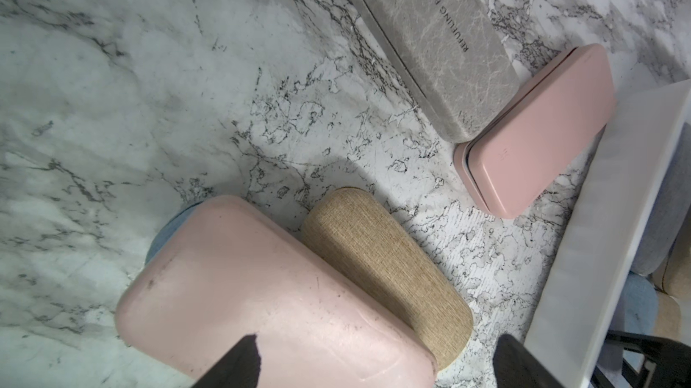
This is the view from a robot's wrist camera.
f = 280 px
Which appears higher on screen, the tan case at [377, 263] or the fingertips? the tan case at [377, 263]
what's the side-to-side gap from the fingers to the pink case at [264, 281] 4.8 centimeters to the left
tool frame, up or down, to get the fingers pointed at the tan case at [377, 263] down
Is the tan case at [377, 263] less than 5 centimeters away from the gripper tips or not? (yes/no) no
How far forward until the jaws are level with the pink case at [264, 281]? about 3.6 centimeters
